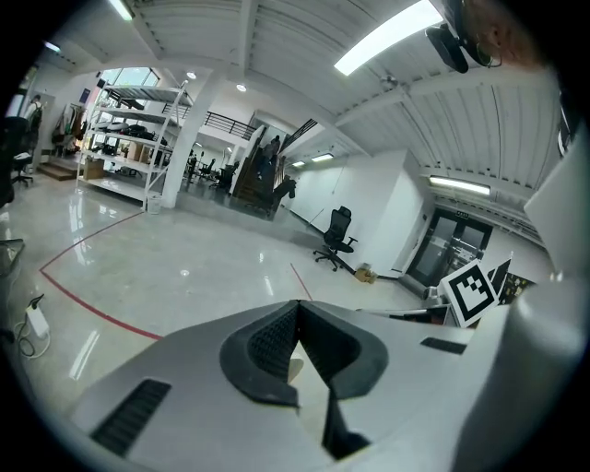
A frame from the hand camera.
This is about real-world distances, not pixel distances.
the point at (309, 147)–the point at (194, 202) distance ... 3.62 m
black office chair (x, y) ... (337, 237)
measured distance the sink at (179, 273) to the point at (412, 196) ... Not in this picture
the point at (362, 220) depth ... 2.74 m
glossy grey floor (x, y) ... (184, 267)
